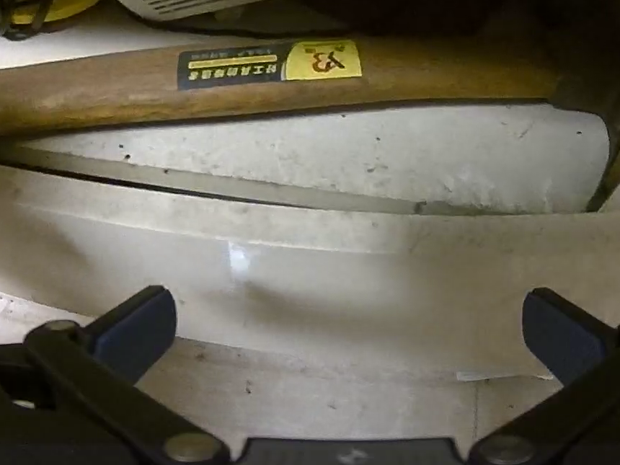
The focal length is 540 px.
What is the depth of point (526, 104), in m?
0.211
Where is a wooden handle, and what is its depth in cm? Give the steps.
Pixel: (161, 85)
Edges: (216, 48), (222, 117)
Size in pixels = √((222 - 216)² + (117 - 48)²) = 69 px
Real size ≈ 2.4 cm
Distance from the camera = focal length × real size / size in pixels = 540 × 2.4 / 69 = 18.8 cm
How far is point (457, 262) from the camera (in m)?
0.167
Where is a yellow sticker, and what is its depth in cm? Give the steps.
Pixel: (308, 59)
Edges: (285, 61), (359, 58)
Size in pixels = √((359 - 285)² + (61 - 58)²) = 74 px
Real size ≈ 2.6 cm
Distance from the camera = focal length × real size / size in pixels = 540 × 2.6 / 74 = 19.0 cm
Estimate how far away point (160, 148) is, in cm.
18.6
